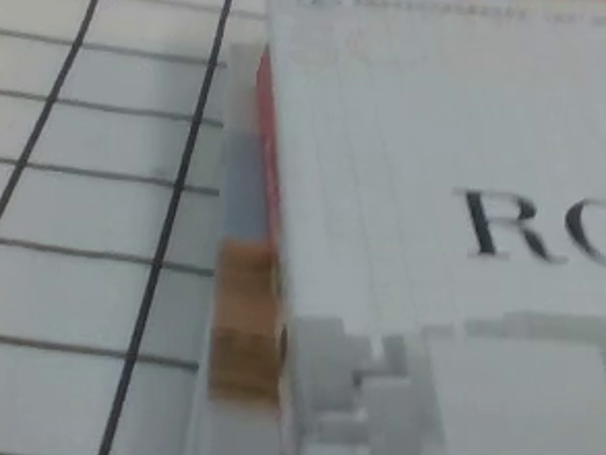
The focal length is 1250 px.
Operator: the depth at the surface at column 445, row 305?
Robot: Around 28.0 centimetres
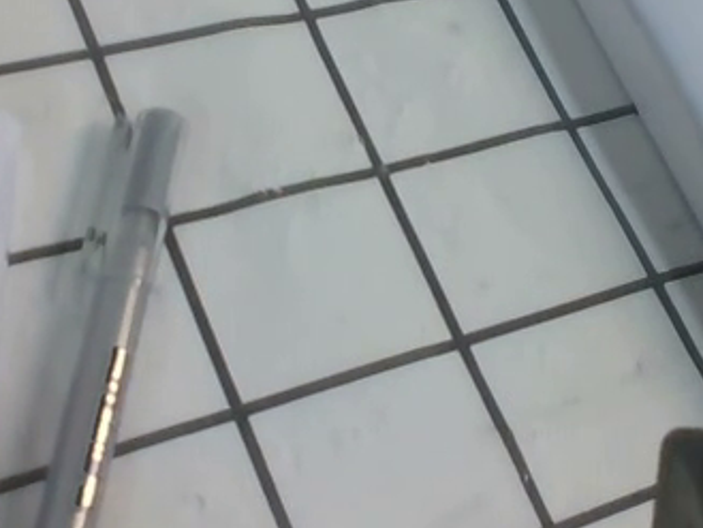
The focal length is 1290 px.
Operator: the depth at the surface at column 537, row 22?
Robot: Around 29.2 centimetres
